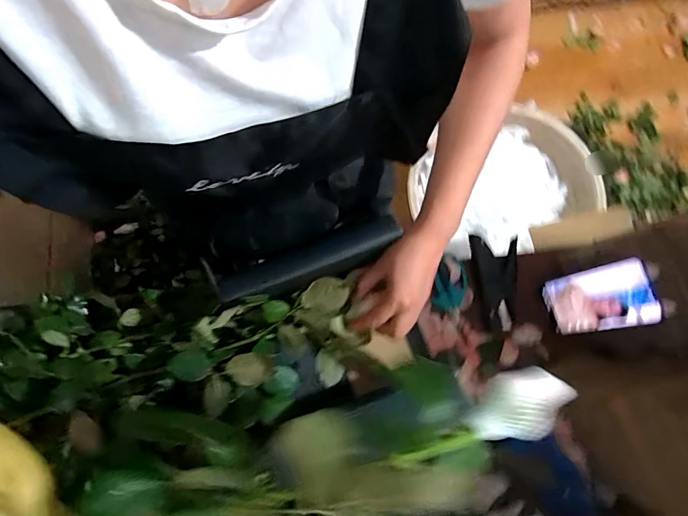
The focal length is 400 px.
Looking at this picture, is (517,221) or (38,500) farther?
(517,221)

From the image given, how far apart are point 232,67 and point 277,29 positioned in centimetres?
3.3

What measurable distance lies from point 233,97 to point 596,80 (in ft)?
6.74

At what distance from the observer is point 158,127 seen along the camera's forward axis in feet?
0.76

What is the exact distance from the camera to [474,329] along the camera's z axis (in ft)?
2.02

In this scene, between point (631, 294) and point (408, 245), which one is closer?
point (408, 245)

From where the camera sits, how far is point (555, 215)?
1265 millimetres

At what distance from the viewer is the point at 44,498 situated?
0.811 ft

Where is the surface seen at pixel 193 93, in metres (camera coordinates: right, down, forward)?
(-0.086, -0.093, 0.228)

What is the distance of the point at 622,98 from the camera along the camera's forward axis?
1.76 metres

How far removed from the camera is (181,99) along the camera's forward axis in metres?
0.23

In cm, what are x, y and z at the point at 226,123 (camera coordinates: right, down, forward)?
(-7.3, -8.3, 24.9)

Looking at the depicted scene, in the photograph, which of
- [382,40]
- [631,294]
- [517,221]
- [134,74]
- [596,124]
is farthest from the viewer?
[596,124]

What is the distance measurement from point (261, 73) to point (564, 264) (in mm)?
571

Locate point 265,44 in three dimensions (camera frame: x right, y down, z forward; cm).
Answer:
(-4.4, -12.0, 22.3)

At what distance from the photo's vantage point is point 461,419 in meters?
0.25

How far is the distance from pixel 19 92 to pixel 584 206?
1378mm

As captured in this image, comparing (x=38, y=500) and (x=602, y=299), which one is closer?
(x=38, y=500)

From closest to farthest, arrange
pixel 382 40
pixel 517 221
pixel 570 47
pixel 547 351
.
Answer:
pixel 382 40 < pixel 547 351 < pixel 517 221 < pixel 570 47

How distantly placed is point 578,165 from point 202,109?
1312 millimetres

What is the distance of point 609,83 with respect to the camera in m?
1.77

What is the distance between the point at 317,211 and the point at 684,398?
0.42 meters

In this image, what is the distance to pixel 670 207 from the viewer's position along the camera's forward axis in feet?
5.16
